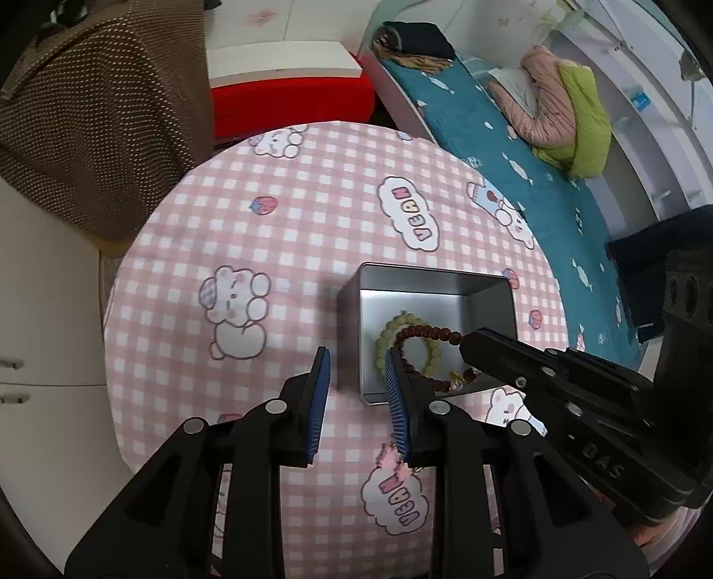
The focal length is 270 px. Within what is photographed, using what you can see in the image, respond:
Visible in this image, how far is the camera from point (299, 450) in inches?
2.60

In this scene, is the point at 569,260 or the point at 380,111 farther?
the point at 380,111

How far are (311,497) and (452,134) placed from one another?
1002 mm

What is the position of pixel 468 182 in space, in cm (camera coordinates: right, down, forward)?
(15.2, -14.3, 33.4)

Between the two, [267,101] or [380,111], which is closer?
[267,101]

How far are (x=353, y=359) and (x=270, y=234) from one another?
138mm

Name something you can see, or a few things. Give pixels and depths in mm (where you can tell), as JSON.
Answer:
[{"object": "dark brown bead bracelet", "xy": [428, 333]}, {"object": "teal bed", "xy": [512, 147], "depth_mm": 918}]

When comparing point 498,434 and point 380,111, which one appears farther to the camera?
point 380,111

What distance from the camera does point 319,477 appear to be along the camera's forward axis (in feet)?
0.626

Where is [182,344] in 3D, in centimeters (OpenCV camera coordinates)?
(-14.5, 4.8, 19.1)

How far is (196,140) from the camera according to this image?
1.760 feet

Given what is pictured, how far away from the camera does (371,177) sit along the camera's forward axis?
0.949 ft

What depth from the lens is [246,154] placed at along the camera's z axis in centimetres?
25.5

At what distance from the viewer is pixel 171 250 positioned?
208mm

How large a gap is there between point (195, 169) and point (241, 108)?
31.60 inches

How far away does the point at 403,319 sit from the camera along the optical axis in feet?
0.817

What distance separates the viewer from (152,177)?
1.486 ft

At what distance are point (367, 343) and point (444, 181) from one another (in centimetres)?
22.8
